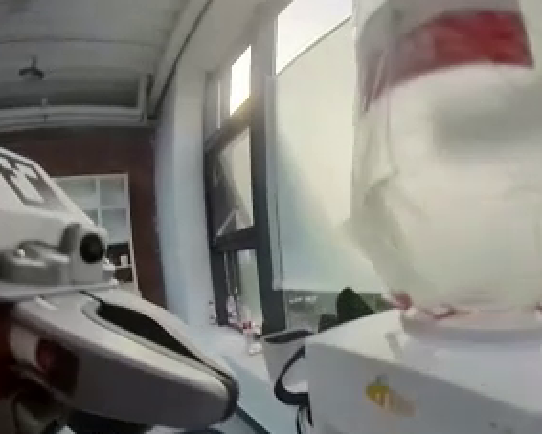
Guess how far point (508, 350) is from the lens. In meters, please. It's 0.169 m away.
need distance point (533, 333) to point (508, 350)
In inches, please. 1.5 in or so.
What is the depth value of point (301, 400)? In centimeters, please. I'd say 90.5 cm.
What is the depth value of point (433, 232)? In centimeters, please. The depth is 21.9 cm.
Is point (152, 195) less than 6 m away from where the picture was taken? yes
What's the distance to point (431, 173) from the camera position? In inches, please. Somewhere near 8.6 in.
